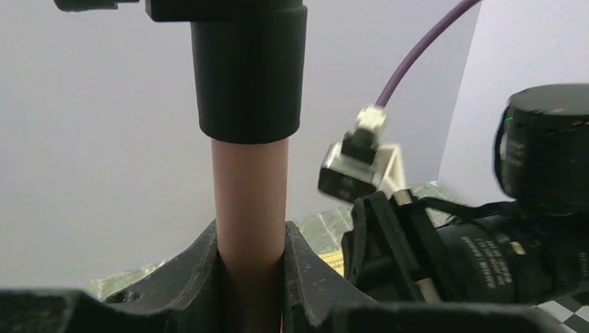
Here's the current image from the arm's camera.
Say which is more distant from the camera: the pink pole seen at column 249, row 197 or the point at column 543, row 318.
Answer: The pink pole seen at column 249, row 197
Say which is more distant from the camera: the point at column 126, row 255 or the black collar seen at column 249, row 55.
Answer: The point at column 126, row 255
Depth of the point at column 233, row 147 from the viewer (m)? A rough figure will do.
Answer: ~0.09 metres
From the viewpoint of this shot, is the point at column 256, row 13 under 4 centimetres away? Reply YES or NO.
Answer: NO
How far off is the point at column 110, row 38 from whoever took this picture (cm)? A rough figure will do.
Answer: ~49 centimetres
